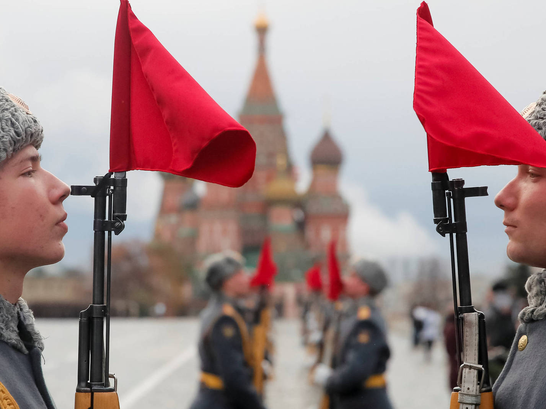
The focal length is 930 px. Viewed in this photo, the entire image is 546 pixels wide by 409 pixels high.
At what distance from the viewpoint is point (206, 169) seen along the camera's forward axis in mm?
2247

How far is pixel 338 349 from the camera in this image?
6.49m

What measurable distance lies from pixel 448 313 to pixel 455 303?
29.3 ft

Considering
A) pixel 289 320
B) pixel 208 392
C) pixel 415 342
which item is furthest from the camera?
pixel 289 320

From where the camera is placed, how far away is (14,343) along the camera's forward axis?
7.13 feet

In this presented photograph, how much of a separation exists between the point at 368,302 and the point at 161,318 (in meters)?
56.4

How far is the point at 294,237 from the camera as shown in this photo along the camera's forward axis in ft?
238

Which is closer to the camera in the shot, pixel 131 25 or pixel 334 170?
pixel 131 25

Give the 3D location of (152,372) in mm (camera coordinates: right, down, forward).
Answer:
(-2396, 3351, 18354)

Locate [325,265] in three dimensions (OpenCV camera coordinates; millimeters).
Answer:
(2344, 2709, 40979)

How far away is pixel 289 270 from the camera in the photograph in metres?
69.9

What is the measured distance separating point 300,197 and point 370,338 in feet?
224

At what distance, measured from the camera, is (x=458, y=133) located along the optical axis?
2.13m

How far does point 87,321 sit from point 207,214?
232 feet

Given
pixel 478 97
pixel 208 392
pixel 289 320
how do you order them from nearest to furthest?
pixel 478 97
pixel 208 392
pixel 289 320

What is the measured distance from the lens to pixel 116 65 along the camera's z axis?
237cm

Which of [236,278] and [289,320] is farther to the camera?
[289,320]

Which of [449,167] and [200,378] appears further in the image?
[200,378]

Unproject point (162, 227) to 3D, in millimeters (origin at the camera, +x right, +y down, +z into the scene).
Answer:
(-9576, 1974, 80155)

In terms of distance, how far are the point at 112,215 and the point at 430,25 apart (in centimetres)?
93

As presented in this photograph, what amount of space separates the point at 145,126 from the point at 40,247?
1.30 feet

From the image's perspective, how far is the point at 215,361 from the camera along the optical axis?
5.90 m

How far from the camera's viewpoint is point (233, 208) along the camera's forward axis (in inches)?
2894
